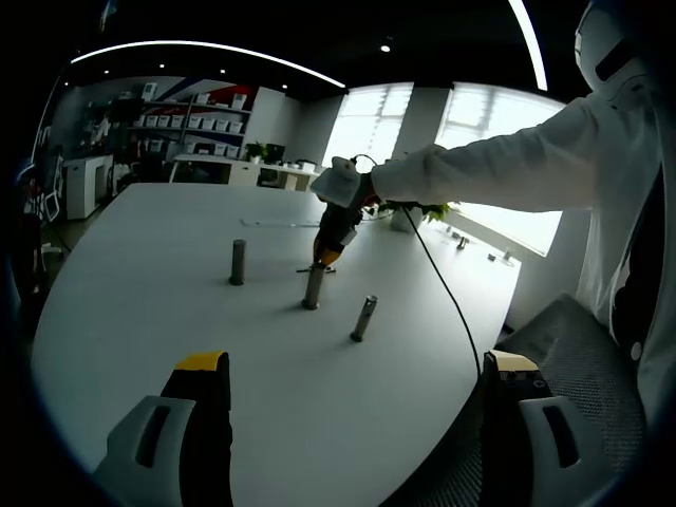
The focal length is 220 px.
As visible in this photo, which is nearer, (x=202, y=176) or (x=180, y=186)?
(x=180, y=186)

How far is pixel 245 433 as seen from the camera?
12.1cm

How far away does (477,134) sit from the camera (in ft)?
6.947

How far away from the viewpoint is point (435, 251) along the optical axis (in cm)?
84.3

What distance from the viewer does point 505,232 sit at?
2041 mm

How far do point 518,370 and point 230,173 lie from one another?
122.48 inches

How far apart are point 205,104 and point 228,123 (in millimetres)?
791

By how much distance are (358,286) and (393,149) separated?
10.238 feet

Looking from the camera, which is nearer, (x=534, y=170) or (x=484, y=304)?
(x=534, y=170)

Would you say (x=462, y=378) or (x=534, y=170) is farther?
(x=462, y=378)

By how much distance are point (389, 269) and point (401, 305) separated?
15.0cm

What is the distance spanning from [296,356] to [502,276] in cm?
97.6

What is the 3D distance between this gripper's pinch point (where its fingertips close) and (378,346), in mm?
169

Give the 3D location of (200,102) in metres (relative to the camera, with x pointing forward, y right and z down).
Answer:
(3.107, -3.331, -3.384)

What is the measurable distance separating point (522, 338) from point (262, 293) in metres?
0.435

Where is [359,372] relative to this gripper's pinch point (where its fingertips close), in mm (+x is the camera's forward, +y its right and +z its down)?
(110, 3, 67)

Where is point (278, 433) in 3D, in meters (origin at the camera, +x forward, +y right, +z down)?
(0.133, -0.061, 0.141)

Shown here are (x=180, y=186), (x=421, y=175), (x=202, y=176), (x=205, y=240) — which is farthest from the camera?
(x=202, y=176)

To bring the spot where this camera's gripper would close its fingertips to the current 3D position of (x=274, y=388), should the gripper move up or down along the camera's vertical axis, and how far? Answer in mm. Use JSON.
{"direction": "down", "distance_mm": 62}

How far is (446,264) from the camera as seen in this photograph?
2.373 ft

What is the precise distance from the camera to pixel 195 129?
331.2 cm

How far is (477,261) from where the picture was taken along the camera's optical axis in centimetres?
95.0

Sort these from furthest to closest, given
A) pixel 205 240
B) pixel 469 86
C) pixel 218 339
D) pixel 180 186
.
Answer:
pixel 469 86 → pixel 180 186 → pixel 205 240 → pixel 218 339

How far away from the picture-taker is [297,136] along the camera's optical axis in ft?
16.772

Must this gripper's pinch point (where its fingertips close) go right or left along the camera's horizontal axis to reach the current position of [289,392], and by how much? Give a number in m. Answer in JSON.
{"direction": "left", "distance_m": 0.062}

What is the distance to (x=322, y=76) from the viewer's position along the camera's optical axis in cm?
312.1

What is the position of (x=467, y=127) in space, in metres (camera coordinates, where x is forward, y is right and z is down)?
(2.203, 1.434, -1.654)
